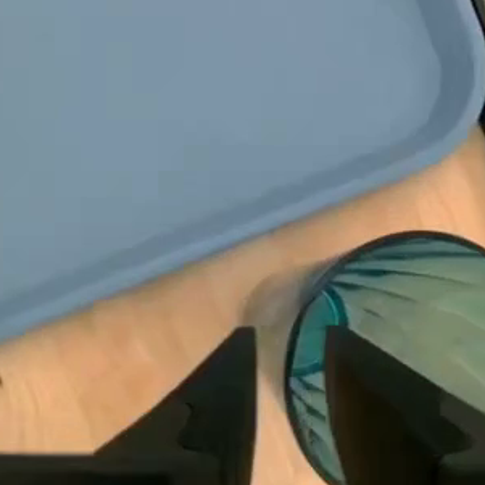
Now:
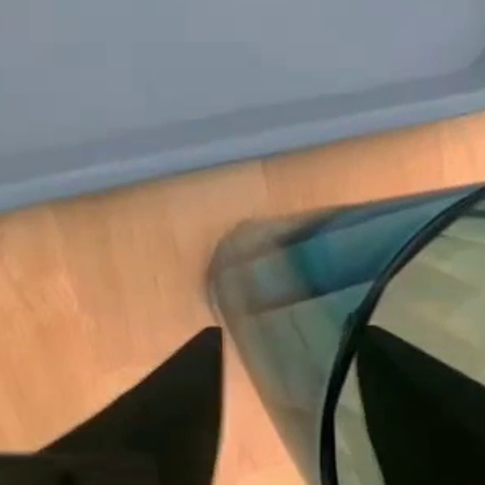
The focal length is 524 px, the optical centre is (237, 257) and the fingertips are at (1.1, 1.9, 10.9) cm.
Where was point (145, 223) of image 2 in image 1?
[193, 296]
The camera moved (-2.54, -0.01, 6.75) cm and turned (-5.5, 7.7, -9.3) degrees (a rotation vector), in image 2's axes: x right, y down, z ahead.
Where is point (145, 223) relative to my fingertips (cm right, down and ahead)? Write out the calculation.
In image 1: (193, 296)
Lens distortion: small
With the camera's turn undone = (193, 296) rotated by (5.5, -7.7, 9.3) degrees = (119, 233)
Disparity in x = 119 − 145 = -26 px
Pixels from centre = 119 − 237 = -118 px
Depth = (focal length × move right − pixels from centre × move ahead) ÷ disparity = (524 × (-2.54) − (-118) × 6.75) ÷ (-26) = (-1330.96 − (-796.5)) ÷ (-26) = -534.46 ÷ (-26) = 20.6 cm
Right of the camera = (x − centre x) × depth ÷ focal length = (145 − 237) × 20.6 ÷ 524 = -3.6 cm
Down from the camera = (y − centre y) × depth ÷ focal length = (223 − 257) × 20.6 ÷ 524 = -1.3 cm
From the fingertips = (right, down, depth) − fingertips = (-3.6, -1.3, 20.6) − (1.1, 1.9, 10.9) = (-4.7, -3.2, 9.7) cm
Would closing now pinch that exact spot? no
